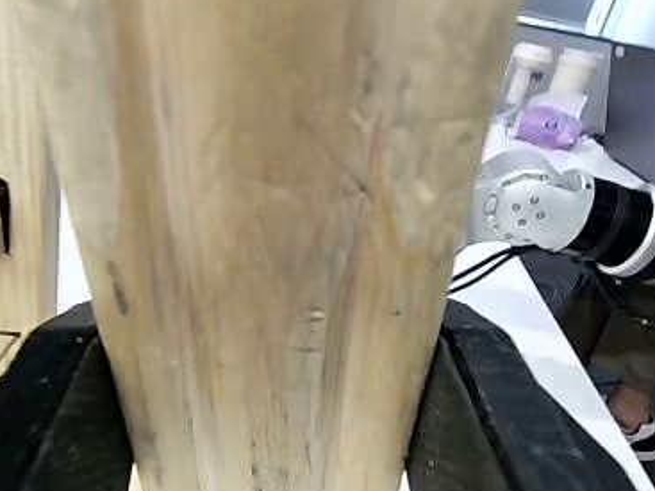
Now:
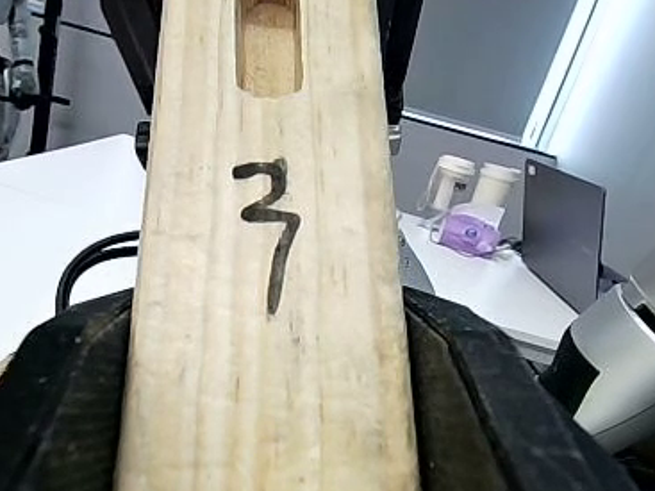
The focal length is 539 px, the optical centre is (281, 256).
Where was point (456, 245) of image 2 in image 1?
[534, 139]
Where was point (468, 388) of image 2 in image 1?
on the gripper
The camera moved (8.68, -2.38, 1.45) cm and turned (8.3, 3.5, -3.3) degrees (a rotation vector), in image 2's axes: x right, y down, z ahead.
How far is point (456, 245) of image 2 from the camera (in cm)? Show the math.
Match in image 1: (534, 139)
Lens distortion: small
Without the rotation = (534, 139) rotated by (-8.3, -3.5, 3.3) degrees = (494, 234)
Disparity in x = 494 - 456 = 38 px
Pixels from centre = 494 - 281 = 213 px
Depth = (focal length * move right - pixels from centre * move ahead) / disparity = (539 * 8.68 - 213 * 1.45) / 38 = (4678.52 - 308.85) / 38 = 4369.67 / 38 = 115.0 cm
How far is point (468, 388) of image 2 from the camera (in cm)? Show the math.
Match in image 1: it moves with the camera, so can't triangulate
Depth by eye ~ 6.4 cm
